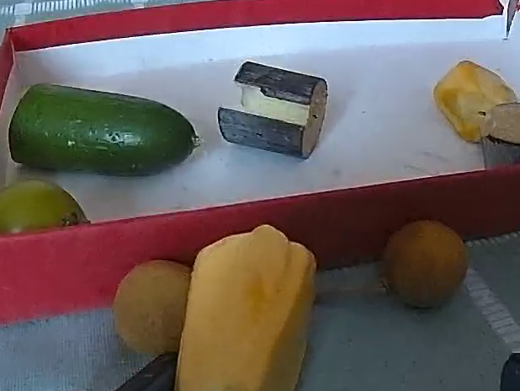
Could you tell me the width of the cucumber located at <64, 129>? My estimate is 3 centimetres.
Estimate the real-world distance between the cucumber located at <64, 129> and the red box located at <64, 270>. Around 7 centimetres, point to point.
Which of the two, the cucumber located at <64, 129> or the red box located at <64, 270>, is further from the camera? That would be the cucumber.
